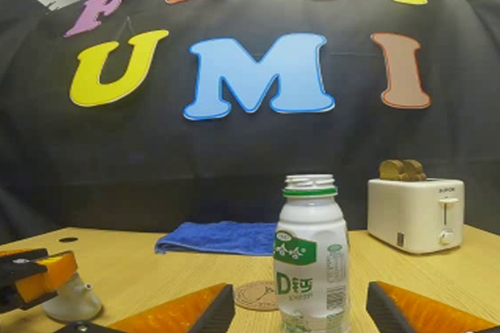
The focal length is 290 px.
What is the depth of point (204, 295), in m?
0.13
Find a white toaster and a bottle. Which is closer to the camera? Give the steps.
White toaster: at (414, 217), depth ~ 42.8 cm
Bottle: at (312, 243), depth ~ 19.6 cm
Depths: 19.6 < 42.8
Closer: bottle
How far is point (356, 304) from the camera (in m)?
0.29
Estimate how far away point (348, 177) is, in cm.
66.1
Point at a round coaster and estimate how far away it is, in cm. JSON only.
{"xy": [253, 296], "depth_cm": 32.2}
